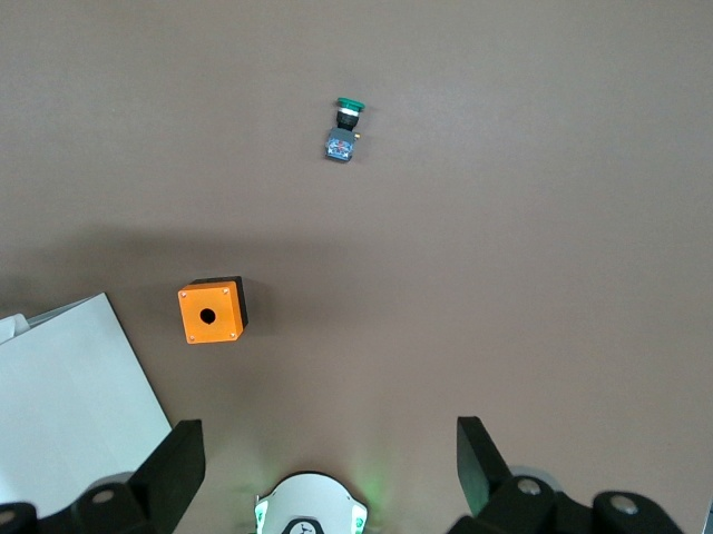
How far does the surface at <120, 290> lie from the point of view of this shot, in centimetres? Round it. About 65 cm.
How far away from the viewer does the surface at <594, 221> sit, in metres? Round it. The depth is 0.62 m.
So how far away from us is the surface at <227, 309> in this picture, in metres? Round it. Close to 0.59 m.
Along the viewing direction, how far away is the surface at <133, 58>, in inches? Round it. Close to 23 in.
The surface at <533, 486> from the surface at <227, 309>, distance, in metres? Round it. roughly 0.54 m
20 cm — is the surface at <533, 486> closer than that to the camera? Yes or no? Yes.
